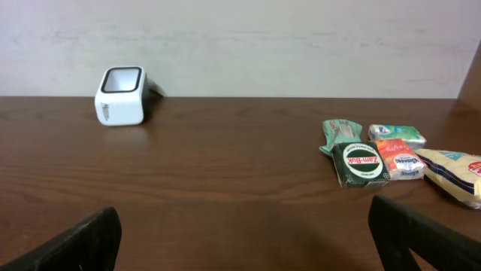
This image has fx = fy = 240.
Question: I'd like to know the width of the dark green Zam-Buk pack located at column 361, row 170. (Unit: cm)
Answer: I'd put it at 6.3 centimeters.

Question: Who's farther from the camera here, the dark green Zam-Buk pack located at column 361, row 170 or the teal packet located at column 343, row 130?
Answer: The teal packet is the farther one.

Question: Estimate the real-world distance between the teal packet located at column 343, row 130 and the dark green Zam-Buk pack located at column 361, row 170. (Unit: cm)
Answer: Approximately 9.9 centimeters.

